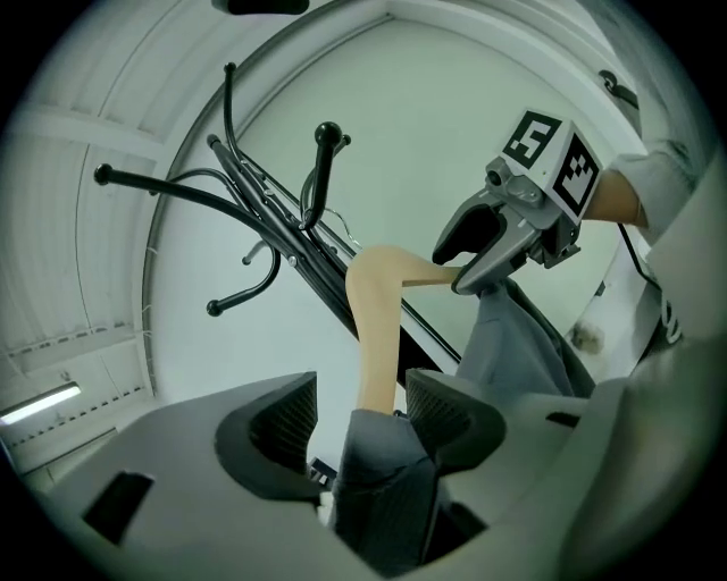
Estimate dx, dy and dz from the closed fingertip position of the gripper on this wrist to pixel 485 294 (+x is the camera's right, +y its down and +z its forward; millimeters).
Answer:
(125, -49, 54)

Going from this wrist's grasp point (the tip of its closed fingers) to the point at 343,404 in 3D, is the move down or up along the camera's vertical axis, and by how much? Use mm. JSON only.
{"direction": "down", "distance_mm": 331}

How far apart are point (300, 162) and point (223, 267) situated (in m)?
0.57

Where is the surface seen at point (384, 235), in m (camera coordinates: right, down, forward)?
(0.078, -0.208, 0.621)

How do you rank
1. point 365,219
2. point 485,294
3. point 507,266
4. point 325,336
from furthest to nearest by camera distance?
1. point 365,219
2. point 325,336
3. point 485,294
4. point 507,266

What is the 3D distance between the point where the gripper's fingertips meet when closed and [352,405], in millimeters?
519

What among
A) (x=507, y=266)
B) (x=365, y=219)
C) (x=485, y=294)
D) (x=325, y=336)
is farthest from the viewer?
(x=365, y=219)

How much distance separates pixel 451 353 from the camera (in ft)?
1.96

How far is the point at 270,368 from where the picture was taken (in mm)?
574

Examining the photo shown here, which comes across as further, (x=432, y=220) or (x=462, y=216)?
(x=432, y=220)

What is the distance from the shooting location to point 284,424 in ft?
0.22

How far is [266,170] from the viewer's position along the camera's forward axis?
27.51 inches

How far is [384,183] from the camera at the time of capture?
0.59m

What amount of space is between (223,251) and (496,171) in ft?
2.76

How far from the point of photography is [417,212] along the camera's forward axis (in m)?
0.58

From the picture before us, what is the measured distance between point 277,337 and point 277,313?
0.09 meters

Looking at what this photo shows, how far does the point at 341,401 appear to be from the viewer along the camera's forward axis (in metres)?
0.51

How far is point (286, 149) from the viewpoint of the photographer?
2.168 feet

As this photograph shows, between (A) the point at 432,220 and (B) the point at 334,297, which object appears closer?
(B) the point at 334,297

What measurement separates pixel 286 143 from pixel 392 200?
637 mm

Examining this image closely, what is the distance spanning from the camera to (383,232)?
620mm

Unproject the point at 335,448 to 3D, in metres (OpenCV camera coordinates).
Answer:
(-0.116, 0.658, 0.556)

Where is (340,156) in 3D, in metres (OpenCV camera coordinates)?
(-0.100, -0.575, 0.615)

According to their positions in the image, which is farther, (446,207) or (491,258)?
(446,207)

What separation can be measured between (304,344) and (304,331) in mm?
43

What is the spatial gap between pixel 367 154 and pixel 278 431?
81.7 cm

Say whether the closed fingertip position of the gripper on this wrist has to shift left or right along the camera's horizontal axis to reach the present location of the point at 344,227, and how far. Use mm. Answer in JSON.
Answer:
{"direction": "left", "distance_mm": 83}
